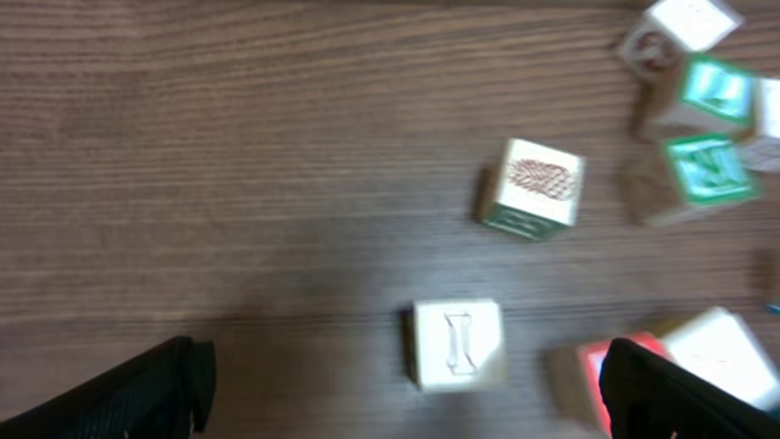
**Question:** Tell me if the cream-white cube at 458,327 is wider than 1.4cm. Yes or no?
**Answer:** yes

